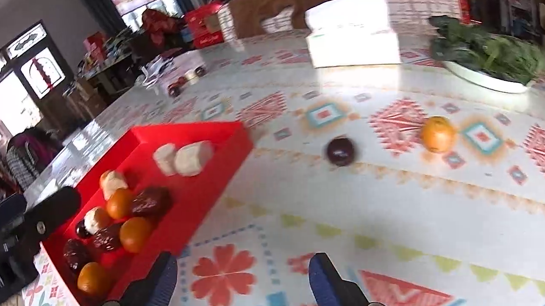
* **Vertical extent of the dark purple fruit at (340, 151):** 2.2 cm.
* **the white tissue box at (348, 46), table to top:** 5.2 cm.
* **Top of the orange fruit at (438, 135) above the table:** 3.0 cm.
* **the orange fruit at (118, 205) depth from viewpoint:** 26.2 cm.
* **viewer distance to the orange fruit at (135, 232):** 21.8 cm.
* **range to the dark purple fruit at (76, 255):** 23.1 cm.
